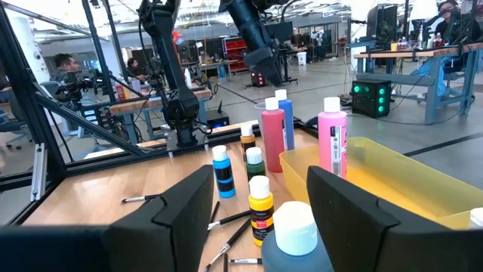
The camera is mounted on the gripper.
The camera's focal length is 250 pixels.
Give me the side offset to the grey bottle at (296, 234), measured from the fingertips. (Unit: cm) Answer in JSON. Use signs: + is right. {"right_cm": 2.4}
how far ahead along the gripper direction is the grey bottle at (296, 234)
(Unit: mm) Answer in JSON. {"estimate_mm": 23}
